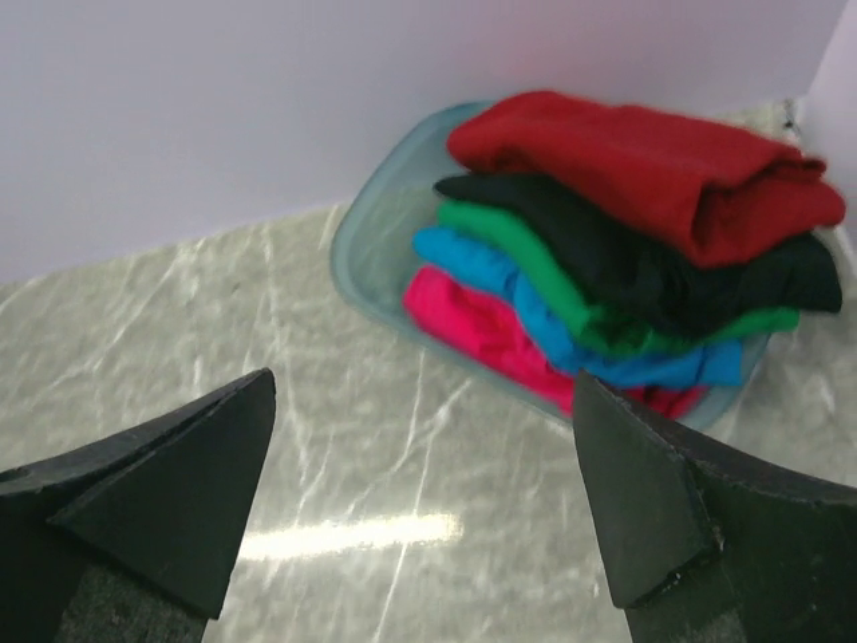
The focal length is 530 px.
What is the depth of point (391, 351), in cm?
52.1
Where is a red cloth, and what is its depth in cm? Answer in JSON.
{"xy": [733, 173], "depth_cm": 32.8}
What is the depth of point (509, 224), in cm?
37.7
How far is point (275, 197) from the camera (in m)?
0.616
